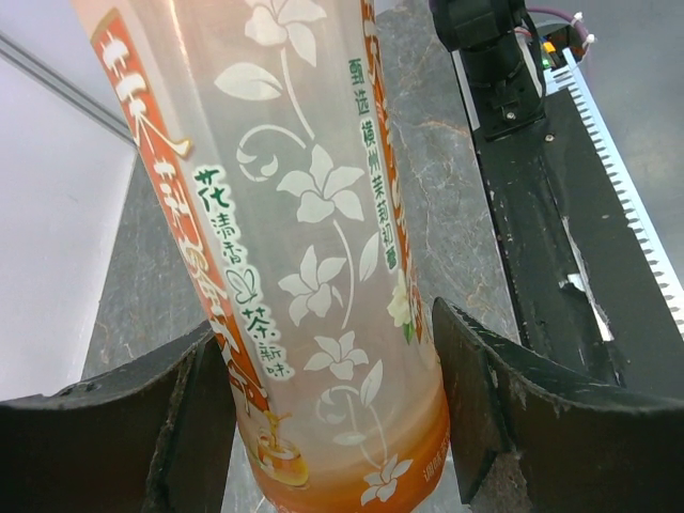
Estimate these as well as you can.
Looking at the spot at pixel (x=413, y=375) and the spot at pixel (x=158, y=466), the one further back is the spot at pixel (x=413, y=375).
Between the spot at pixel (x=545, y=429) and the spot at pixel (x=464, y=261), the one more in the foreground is the spot at pixel (x=545, y=429).
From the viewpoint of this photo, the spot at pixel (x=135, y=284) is 73.8 cm away.
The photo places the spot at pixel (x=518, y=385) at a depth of 7.9 cm.
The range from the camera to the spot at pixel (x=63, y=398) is 7.0 cm.
